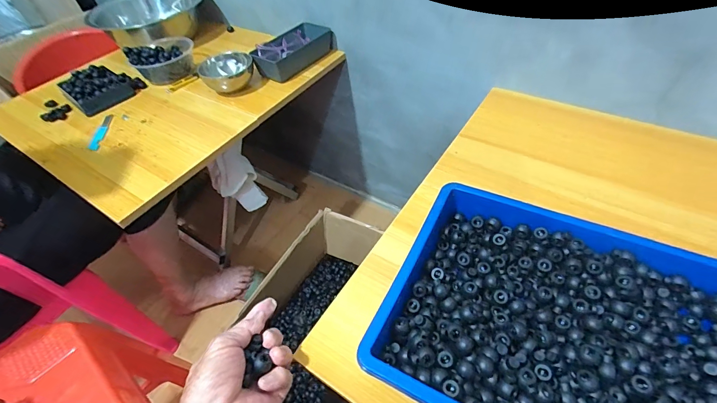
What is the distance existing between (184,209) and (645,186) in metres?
1.19

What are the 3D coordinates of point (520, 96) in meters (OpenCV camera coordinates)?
(0.301, -0.195, 0.656)

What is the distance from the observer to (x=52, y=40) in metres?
1.08

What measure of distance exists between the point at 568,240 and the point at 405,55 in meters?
0.52

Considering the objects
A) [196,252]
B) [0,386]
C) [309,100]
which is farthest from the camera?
[309,100]

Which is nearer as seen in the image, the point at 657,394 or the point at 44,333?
the point at 657,394

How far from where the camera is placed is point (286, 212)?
1186 mm

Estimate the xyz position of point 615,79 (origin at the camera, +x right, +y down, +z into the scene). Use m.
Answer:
(0.407, -0.194, 0.560)

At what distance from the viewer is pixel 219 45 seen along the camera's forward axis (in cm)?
99.4

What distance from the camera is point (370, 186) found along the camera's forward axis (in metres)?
1.16

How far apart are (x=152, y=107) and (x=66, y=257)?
331 mm

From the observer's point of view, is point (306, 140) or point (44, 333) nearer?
point (44, 333)

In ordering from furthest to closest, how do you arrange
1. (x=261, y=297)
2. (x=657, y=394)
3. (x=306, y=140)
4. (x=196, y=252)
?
(x=306, y=140), (x=196, y=252), (x=261, y=297), (x=657, y=394)

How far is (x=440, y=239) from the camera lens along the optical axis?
0.43m

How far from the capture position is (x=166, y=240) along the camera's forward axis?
809 mm

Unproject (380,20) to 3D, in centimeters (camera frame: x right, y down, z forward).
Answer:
(4.5, -37.4, 72.6)

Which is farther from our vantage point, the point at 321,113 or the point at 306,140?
the point at 306,140

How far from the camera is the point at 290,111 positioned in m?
1.02

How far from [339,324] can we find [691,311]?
368mm

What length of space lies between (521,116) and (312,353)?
51.4 centimetres

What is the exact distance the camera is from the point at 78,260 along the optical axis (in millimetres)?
670

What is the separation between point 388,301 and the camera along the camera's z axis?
1.149 feet

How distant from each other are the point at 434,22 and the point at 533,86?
21.5 centimetres
